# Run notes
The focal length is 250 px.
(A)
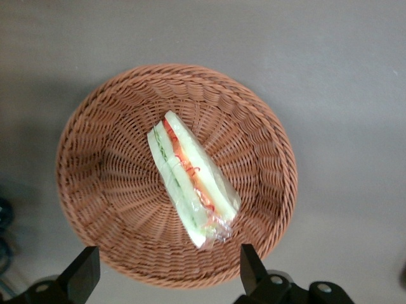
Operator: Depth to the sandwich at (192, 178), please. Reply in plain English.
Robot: The camera is 248 mm from the sandwich at (192, 178).
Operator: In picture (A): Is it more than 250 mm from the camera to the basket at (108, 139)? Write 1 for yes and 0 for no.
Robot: 1
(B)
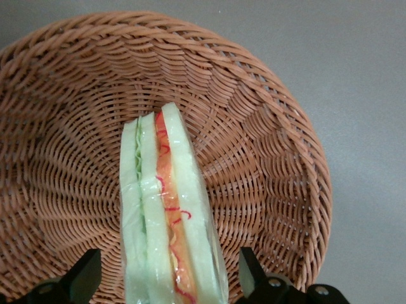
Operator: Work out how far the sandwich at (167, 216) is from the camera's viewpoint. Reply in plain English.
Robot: It's roughly 140 mm from the lens.
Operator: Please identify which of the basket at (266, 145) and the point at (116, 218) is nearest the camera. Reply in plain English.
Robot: The basket at (266, 145), by the look of it.
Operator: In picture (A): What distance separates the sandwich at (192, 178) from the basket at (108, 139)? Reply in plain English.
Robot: Estimated: 145 mm.
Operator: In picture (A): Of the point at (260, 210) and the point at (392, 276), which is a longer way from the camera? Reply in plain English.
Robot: The point at (392, 276) is more distant.
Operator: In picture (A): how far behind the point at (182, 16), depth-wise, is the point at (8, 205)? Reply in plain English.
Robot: I'd say 73 mm.
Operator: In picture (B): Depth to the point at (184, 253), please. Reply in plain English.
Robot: Estimated at 133 mm.
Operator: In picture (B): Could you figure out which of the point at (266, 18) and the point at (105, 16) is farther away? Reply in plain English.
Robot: I think the point at (266, 18).
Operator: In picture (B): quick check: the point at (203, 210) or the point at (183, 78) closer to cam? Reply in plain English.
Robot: That would be the point at (203, 210).
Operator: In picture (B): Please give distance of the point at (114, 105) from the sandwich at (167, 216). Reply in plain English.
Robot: Roughly 113 mm in a straight line.
